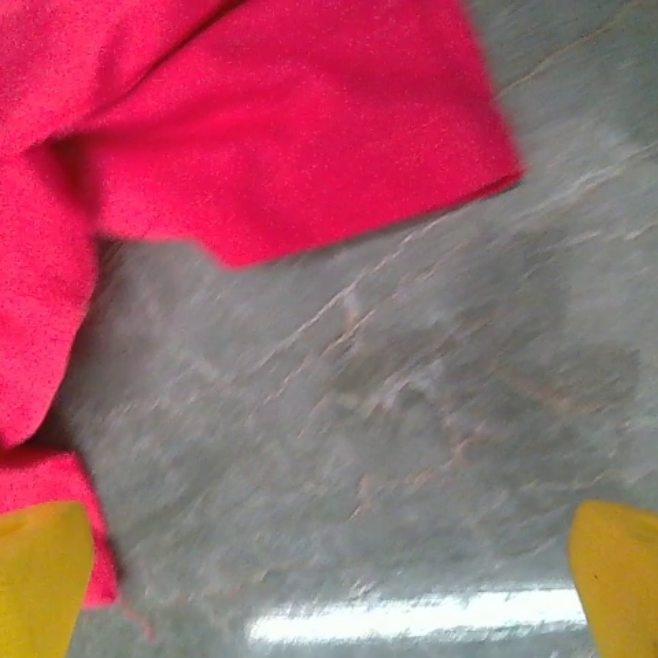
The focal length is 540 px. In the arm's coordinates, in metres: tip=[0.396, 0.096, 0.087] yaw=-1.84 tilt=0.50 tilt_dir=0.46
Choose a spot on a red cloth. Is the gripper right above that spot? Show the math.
Red cloth: pixel (254, 129)
Where the gripper would land: (409, 426)
Offset right in the image ≈ -0.039 m
Offset up in the image ≈ 0.084 m
Image right, in the arm's axes = (cos(yaw), sin(yaw)) = (cos(-1.84), sin(-1.84)) = (-0.266, -0.964)
Image up, in the arm's axes = (-sin(yaw), cos(yaw)) = (0.964, -0.266)
Move = offset right × image right + offset up × image up = -0.039 × (-0.266, -0.964) + 0.084 × (0.964, -0.266) = (0.091, 0.015) m
New position = tip + move = (0.396, 0.096) + (0.091, 0.015) = (0.487, 0.111) m
Length of the move = √(0.091² + 0.015²) = 0.092 m
Lined up (within 0.02 m)? 0.092 ≥ 0.02, so no
